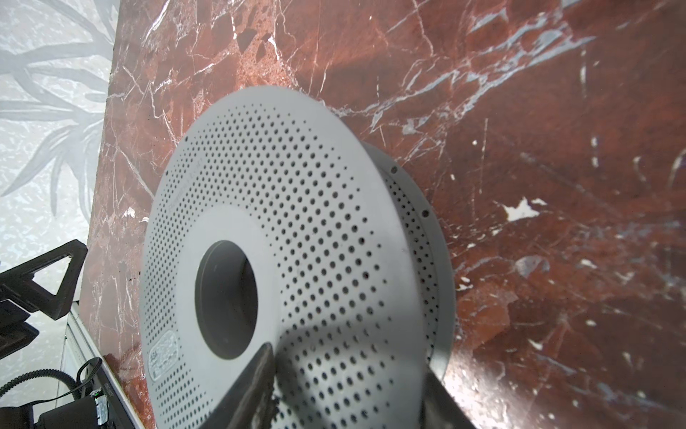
What's the camera depth reading for pixel (573, 334)? Use meters. Answer in a sentence. From where the picture was taken, pixel (573, 334) is about 0.099 metres away.
Check whether the distance from the camera to pixel (153, 21) is below 0.68 metres. Write 1 for yes and 0 for no. 1
Measure the straight-line distance from pixel (345, 116) to pixel (153, 21). Use meters. Tell me briefly. Straight-line distance, pixel (345, 116) to pixel (153, 21): 0.424 metres.
Depth reading at pixel (132, 349)? Use meters. Answer in a sentence. The distance between the camera and pixel (132, 349) comes out to 0.339 metres.
Between pixel (573, 334) and pixel (132, 349), how far is it? Use meters. Answer in a sentence. The actual distance between pixel (132, 349) and pixel (573, 334) is close to 0.470 metres.
Pixel (345, 116) and pixel (232, 235): which one is nearer to the camera? Answer in a sentence. Between pixel (345, 116) and pixel (232, 235), the one that comes first in depth is pixel (232, 235).
What's the camera's distance to pixel (246, 43)? Use meters. Answer in a sentence. The distance between the lens and pixel (246, 43) is 0.239 metres.
For the log: distance between pixel (246, 43) and pixel (232, 235)? Use meters. Answer in a sentence. Taking depth into account, pixel (246, 43) and pixel (232, 235) are 0.214 metres apart.
